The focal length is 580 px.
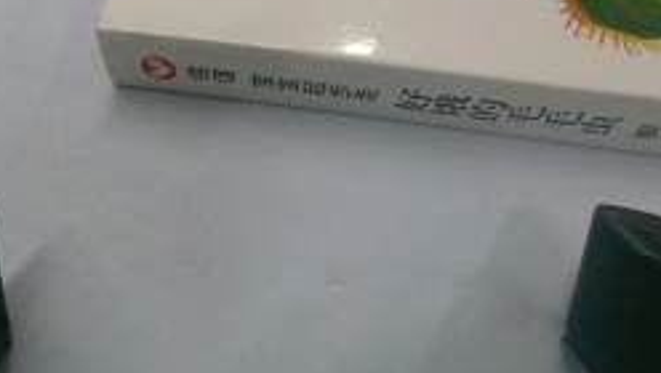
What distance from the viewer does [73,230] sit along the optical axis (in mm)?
97

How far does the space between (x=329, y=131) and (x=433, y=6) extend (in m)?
0.029

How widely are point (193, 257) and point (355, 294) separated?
0.094 ft

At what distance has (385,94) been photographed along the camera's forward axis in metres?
0.110

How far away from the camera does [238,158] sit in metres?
0.108

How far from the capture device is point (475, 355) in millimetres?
97

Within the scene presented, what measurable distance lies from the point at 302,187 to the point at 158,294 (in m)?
0.032

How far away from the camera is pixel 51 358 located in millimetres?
86

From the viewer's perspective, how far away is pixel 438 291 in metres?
0.101

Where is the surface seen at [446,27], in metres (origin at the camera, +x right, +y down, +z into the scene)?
(0.020, -0.028, 0.109)

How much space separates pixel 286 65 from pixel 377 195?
29mm

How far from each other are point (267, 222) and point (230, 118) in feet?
0.076

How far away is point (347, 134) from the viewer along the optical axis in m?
0.114

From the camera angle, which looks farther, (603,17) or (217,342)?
(603,17)

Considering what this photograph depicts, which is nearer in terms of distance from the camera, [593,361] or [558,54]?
[593,361]

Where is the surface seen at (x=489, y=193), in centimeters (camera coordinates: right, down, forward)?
(2.9, 0.2, 11.2)

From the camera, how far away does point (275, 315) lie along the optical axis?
0.095m

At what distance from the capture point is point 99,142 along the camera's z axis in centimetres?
10.6

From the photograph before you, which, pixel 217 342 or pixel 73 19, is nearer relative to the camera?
pixel 217 342

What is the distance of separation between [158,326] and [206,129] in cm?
3.9

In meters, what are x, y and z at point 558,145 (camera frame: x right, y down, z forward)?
(0.043, -0.008, 0.119)
